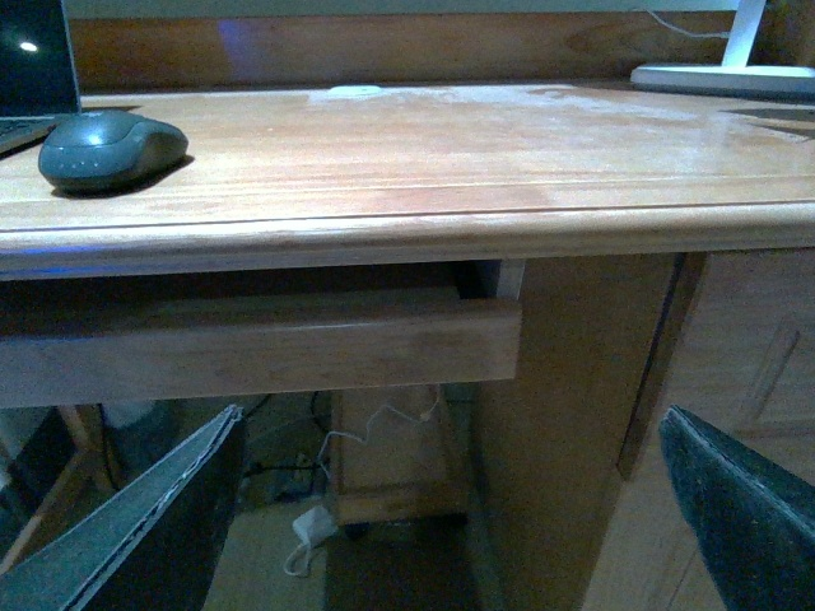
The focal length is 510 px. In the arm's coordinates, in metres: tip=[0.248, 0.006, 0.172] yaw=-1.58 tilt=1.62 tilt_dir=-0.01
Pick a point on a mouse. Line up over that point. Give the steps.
Mouse: pixel (110, 149)
Where the gripper would land: (447, 488)
Gap right in the image ≈ -0.171 m
Gap up in the image ≈ 0.204 m
Image right, in the arm's axes = (cos(yaw), sin(yaw)) = (cos(-1.58), sin(-1.58)) = (-0.009, -1.000)
Image up, in the arm's axes = (-sin(yaw), cos(yaw)) = (1.000, -0.009)
Move = gap right × image right + gap up × image up = -0.171 × (-0.009, -1.000) + 0.204 × (1.000, -0.009) = (0.206, 0.169) m
Goal = tip + move = (0.248, 0.006) + (0.206, 0.169) = (0.454, 0.175) m
Distance to move = √(0.206² + 0.169²) = 0.266 m
Lined up to begin with (within 0.02 m)? 0.266 ≥ 0.02, so no
